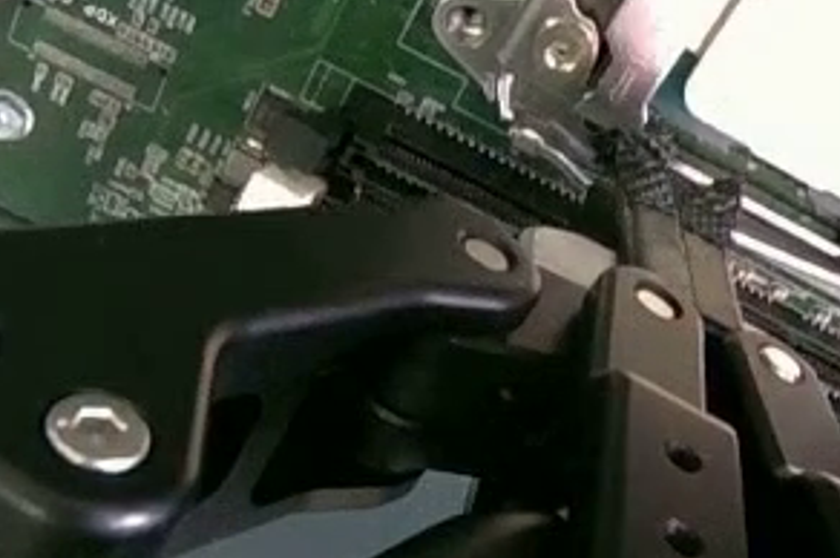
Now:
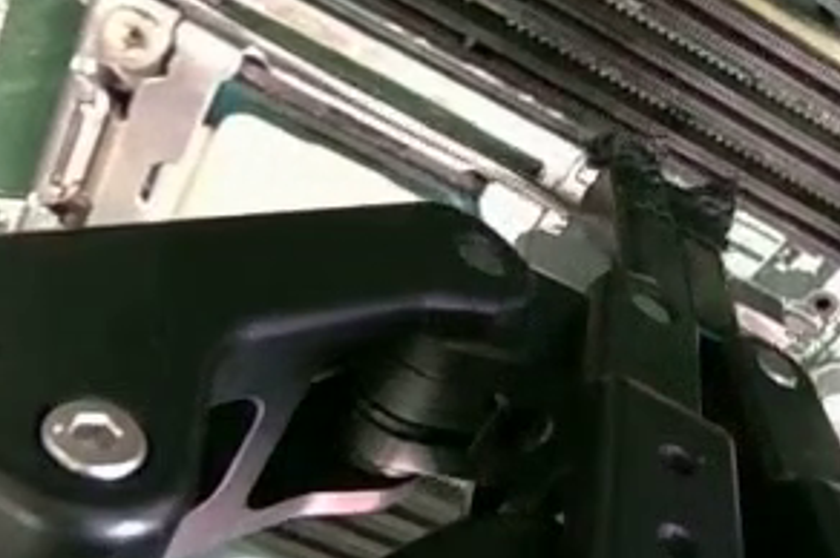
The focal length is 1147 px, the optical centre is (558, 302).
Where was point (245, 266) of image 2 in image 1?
on the gripper
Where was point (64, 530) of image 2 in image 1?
on the gripper
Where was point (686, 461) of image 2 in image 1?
on the gripper
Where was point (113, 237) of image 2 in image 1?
on the gripper
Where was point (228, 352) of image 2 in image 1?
on the gripper
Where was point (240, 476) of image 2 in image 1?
on the gripper
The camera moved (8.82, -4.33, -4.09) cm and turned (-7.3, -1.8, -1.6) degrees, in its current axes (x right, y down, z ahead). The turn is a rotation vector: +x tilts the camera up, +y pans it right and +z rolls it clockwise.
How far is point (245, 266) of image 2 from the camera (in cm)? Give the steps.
Same point in image 1: it moves with the camera, so can't triangulate
Depth by eye ≈ 9.4 cm
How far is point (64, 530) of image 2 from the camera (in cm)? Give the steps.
Same point in image 1: it moves with the camera, so can't triangulate
Depth by eye ≈ 6.7 cm
